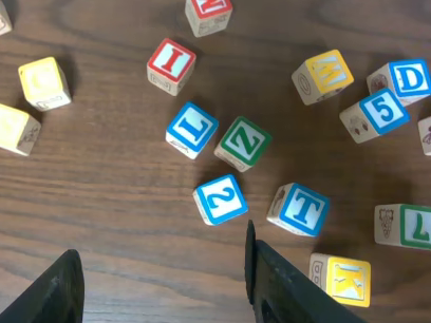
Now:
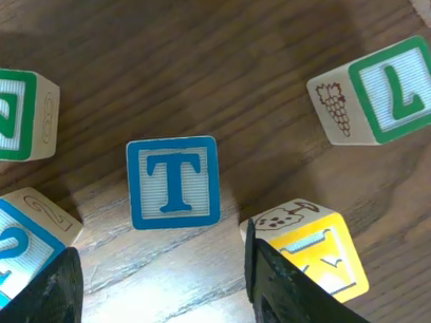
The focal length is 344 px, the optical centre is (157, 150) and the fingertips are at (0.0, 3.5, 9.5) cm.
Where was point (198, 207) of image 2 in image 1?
[309, 225]
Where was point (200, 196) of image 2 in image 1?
[313, 220]
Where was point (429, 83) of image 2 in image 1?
out of view
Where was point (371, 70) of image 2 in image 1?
[411, 211]
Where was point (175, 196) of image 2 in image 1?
[303, 213]
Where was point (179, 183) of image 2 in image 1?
[307, 209]
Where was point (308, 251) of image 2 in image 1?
[348, 273]
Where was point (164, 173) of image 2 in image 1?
[302, 202]
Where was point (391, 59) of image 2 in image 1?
[422, 212]
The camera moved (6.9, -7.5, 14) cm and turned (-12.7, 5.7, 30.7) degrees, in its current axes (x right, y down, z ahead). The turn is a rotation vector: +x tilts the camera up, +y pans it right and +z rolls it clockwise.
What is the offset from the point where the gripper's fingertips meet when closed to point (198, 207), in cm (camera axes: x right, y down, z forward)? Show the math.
In image 1: (309, 225)
Lens distortion: small
Corrected for the turn = (309, 225) rotated by (12.7, -5.7, -30.7) degrees = (268, 74)
Disparity in y = 74 - 207 = -133 px
Pixels from centre = 74 - 150 = -76 px
Depth = (focal length * move down - pixels from centre * move ahead) / disparity = (344 * (-7.5) - (-76) * 14) / (-133) = (-2580 - (-1064)) / (-133) = -1516 / (-133) = 11.4 cm
Right of the camera = (x - centre x) * depth / focal length = (198 - 157) * 11.4 / 344 = 1.4 cm
Down from the camera = (y - centre y) * depth / focal length = (207 - 150) * 11.4 / 344 = 1.9 cm
Offset = (right, down, depth) - fingertips = (1.4, 1.9, 11.4) - (0.0, 3.5, 9.5) = (1.4, -1.6, 1.9) cm
Between the fingers? no
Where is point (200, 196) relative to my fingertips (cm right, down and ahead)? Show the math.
In image 1: (313, 220)
Lens distortion: small
Corrected for the turn = (313, 220) rotated by (12.7, -5.7, -30.7) degrees = (269, 68)
Disparity in y = 68 - 196 = -128 px
Pixels from centre = 68 - 150 = -82 px
Depth = (focal length * move down - pixels from centre * move ahead) / disparity = (344 * (-7.5) - (-82) * 14) / (-128) = (-2580 - (-1148)) / (-128) = -1432 / (-128) = 11.2 cm
Right of the camera = (x - centre x) * depth / focal length = (200 - 157) * 11.2 / 344 = 1.4 cm
Down from the camera = (y - centre y) * depth / focal length = (196 - 150) * 11.2 / 344 = 1.5 cm
Offset = (right, down, depth) - fingertips = (1.4, 1.5, 11.2) - (0.0, 3.5, 9.5) = (1.4, -2.0, 1.7) cm
Between the fingers? no
